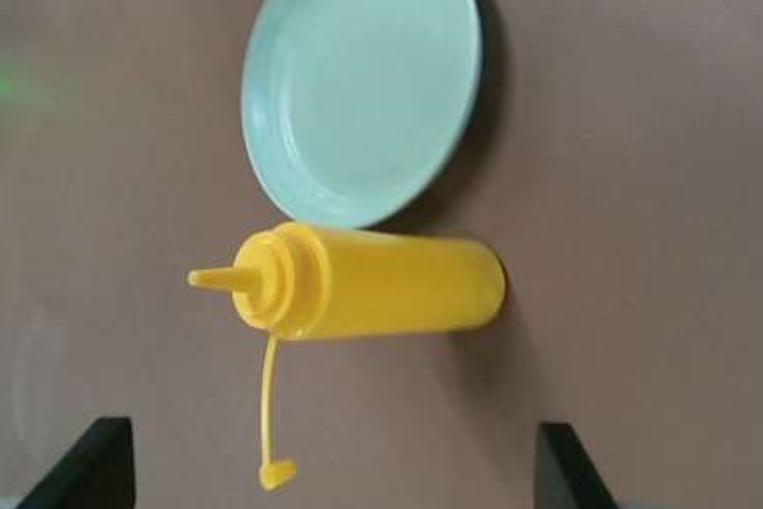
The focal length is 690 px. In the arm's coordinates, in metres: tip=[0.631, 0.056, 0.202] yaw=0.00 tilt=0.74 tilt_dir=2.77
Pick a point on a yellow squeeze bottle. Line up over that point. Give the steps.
Yellow squeeze bottle: at (304, 282)
Where the gripper would land: (641, 357)
Gap right in the picture ≈ -0.063 m
Gap up in the picture ≈ 0.036 m
Picture right, in the arm's axes = (cos(yaw), sin(yaw)) = (cos(0.00), sin(0.00)) = (1.000, 0.000)
Picture up, in the arm's axes = (-sin(yaw), cos(yaw)) = (0.000, 1.000)
Move = gap right × picture right + gap up × picture up = -0.063 × (1.000, 0.000) + 0.036 × (0.000, 1.000) = (-0.063, 0.036) m
Goal = tip + move = (0.631, 0.056) + (-0.063, 0.036) = (0.568, 0.092) m
Length of the move = √((-0.063)² + 0.036²) = 0.073 m
Lined up to begin with (within 0.02 m)? 0.073 ≥ 0.02, so no
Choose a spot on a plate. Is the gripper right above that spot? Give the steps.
Plate: at (364, 50)
Where the gripper would land: (641, 357)
Gap right in the picture ≈ -0.166 m
Gap up in the picture ≈ 0.183 m
Picture right, in the arm's axes = (cos(yaw), sin(yaw)) = (cos(0.00), sin(0.00)) = (1.000, 0.000)
Picture up, in the arm's axes = (-sin(yaw), cos(yaw)) = (0.000, 1.000)
Move = gap right × picture right + gap up × picture up = -0.166 × (1.000, 0.000) + 0.183 × (0.000, 1.000) = (-0.166, 0.183) m
Goal = tip + move = (0.631, 0.056) + (-0.166, 0.183) = (0.465, 0.239) m
Length of the move = √((-0.166)² + 0.183²) = 0.247 m
Lined up (within 0.02 m)? 0.247 ≥ 0.02, so no
